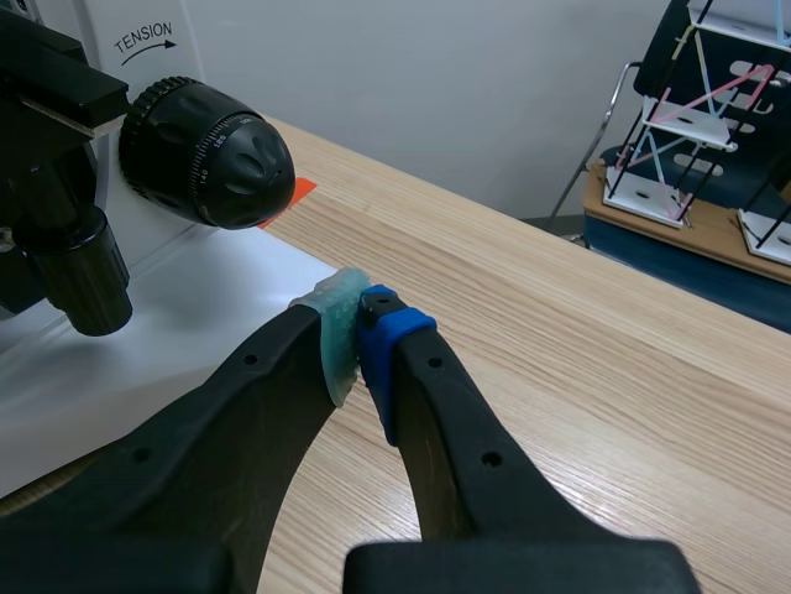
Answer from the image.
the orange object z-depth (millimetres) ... 418
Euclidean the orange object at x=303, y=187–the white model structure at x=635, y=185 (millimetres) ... 897
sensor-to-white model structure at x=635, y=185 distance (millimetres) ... 1066
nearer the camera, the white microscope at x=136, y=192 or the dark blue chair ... white microscope
